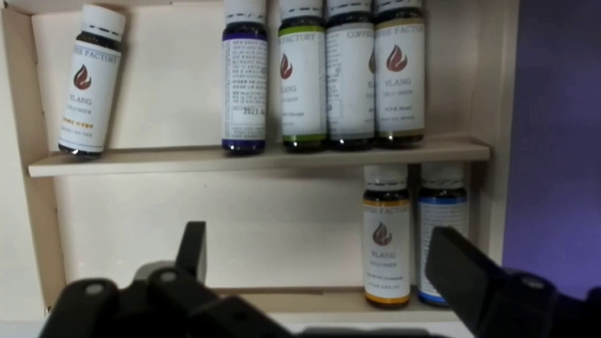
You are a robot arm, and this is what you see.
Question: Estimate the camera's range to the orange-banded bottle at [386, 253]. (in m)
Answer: About 0.220 m.

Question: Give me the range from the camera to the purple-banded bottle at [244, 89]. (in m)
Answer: Looks like 0.211 m.

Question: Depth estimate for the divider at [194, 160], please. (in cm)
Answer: The depth is 22.0 cm.

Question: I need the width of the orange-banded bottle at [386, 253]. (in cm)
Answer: It's about 2.5 cm across.

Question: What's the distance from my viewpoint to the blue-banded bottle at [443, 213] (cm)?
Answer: It's roughly 21.3 cm from the lens.

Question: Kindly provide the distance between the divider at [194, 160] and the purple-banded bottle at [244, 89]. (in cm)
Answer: approx 4.5 cm

